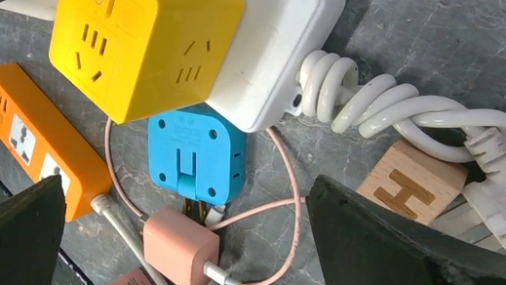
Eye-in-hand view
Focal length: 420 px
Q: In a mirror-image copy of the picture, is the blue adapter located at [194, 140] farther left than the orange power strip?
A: Yes
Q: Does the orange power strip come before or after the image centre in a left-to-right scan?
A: Before
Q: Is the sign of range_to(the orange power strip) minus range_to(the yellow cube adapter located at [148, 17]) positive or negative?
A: Positive
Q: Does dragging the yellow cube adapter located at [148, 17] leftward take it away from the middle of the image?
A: Yes
